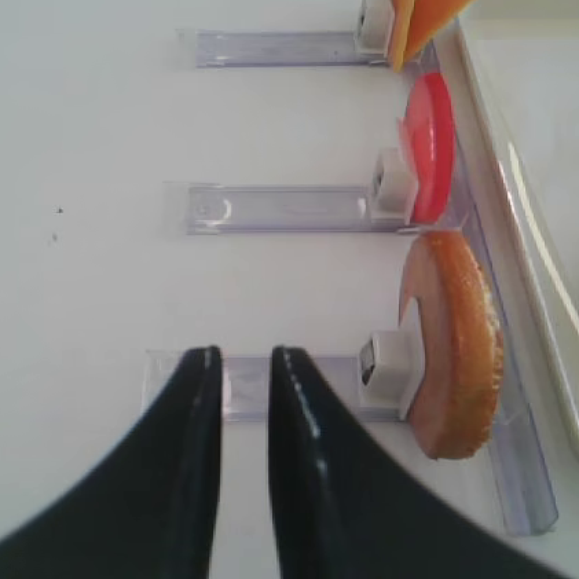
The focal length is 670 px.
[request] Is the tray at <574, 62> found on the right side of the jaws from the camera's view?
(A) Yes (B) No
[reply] A
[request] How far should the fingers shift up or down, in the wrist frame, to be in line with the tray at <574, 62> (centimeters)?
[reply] 0.5 cm up
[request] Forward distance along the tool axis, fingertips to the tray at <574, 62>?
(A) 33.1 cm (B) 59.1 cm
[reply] A
